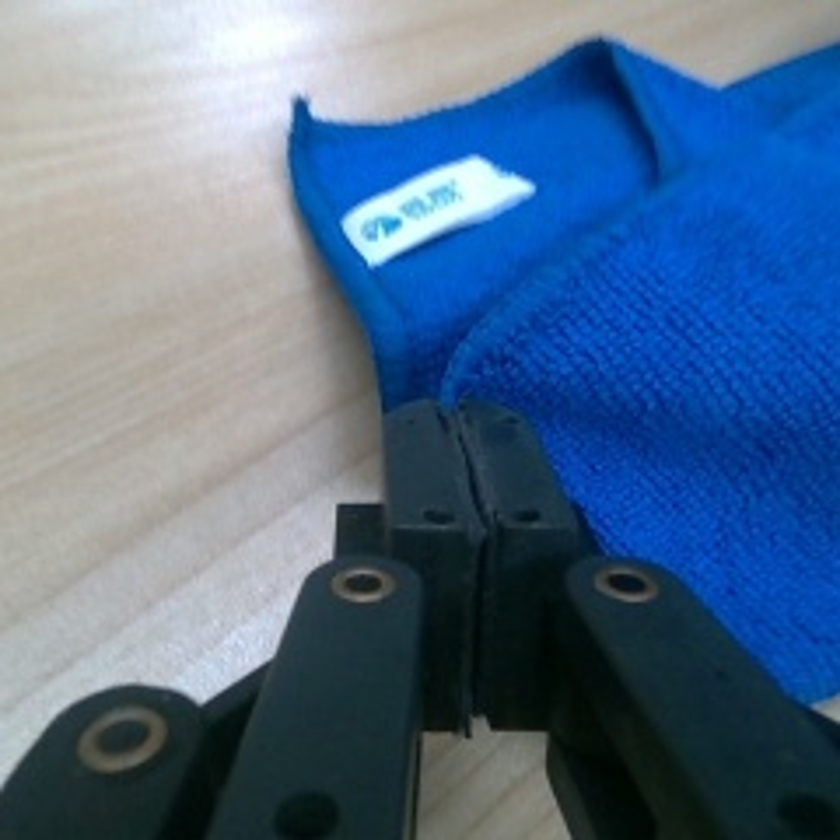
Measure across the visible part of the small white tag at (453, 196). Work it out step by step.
Real size: about 3.5 cm
Edge pixels: (351, 239), (509, 174)
Apparent size = sqrt((509 - 351)^2 + (239 - 174)^2) = 171 px
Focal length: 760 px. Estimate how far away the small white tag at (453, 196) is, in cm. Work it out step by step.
Depth = focal length * real size / apparent size = 760 * 3.5 / 171 = 15.6 cm
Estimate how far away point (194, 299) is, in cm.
14.5
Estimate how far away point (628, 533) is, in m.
0.11
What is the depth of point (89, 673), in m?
0.11
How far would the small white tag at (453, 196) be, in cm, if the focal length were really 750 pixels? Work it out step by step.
Depth = focal length * real size / apparent size = 750 * 3.5 / 171 = 15.4 cm
